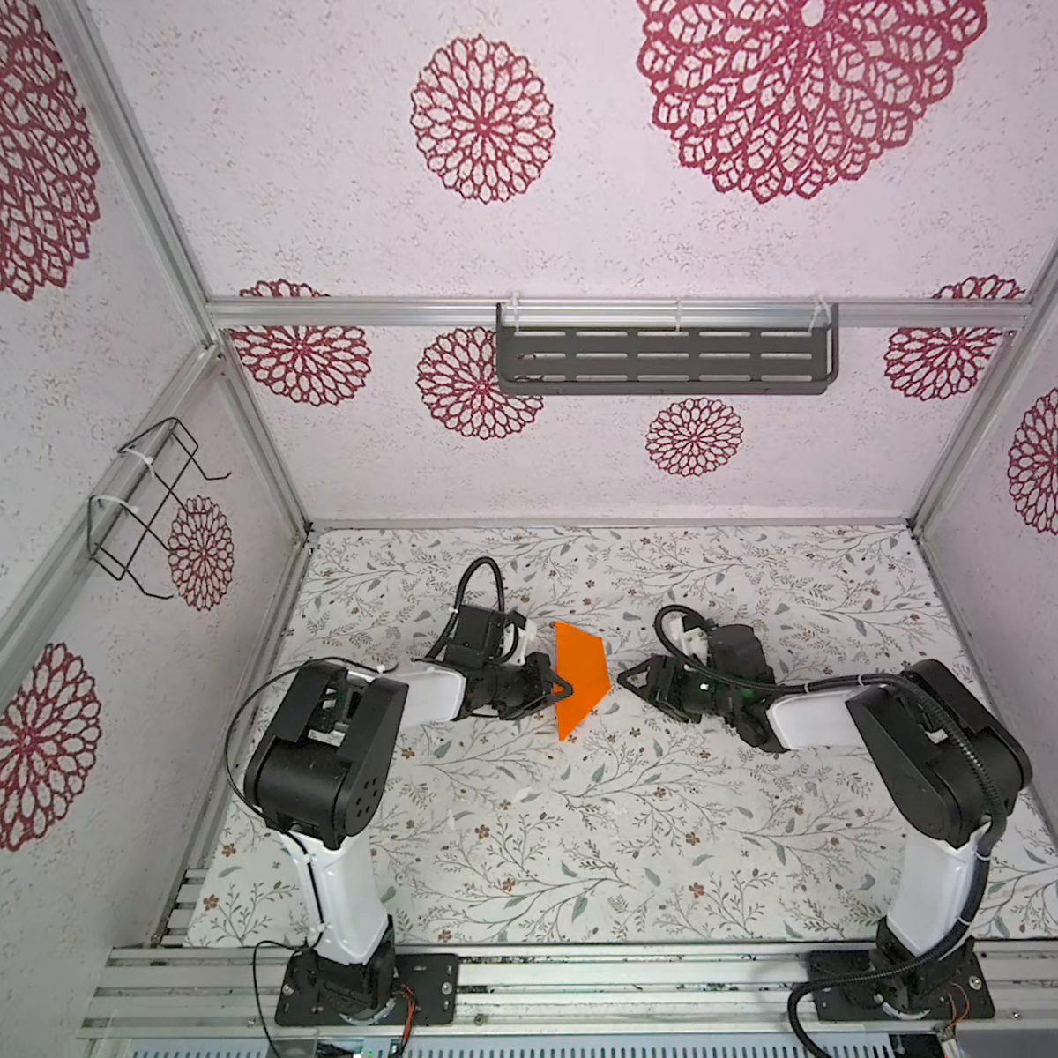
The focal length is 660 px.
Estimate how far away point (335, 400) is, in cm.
107.5
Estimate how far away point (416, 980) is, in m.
0.752
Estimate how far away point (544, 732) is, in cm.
97.6
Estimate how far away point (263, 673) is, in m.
1.062
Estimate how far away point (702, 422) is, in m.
1.125
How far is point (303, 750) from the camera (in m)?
0.525
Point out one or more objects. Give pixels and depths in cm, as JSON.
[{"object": "aluminium front rail frame", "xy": [143, 989], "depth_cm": 76.5}]
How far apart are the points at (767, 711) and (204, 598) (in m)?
0.821
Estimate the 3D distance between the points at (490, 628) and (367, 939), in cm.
36.2
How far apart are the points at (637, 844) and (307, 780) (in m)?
0.494
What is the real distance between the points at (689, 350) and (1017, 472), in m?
0.553
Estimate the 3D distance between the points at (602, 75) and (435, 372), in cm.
46.1
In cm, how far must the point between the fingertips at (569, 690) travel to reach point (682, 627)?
19.2
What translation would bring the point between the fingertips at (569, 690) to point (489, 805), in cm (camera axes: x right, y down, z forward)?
-10.8, 14.5, -7.6
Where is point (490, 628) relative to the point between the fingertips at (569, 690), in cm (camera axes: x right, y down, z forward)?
-9.8, -10.2, -14.3
